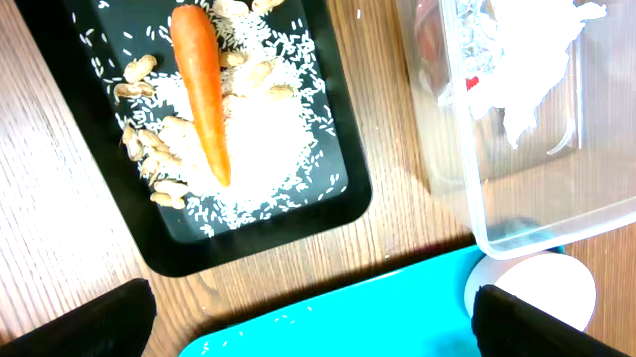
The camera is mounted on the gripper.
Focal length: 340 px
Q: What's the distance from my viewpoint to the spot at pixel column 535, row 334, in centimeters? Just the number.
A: 7.0
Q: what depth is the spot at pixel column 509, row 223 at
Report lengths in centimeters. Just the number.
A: 34.6
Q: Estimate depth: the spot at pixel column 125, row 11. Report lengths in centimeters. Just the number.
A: 24.4
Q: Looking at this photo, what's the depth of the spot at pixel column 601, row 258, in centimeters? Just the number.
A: 37.7
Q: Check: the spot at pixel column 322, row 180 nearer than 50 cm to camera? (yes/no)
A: Yes
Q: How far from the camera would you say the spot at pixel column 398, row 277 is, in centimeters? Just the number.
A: 34.1
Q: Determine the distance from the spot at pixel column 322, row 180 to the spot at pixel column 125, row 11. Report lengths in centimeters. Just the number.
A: 20.1
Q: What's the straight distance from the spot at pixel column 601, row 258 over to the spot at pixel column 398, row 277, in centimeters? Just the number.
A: 24.1
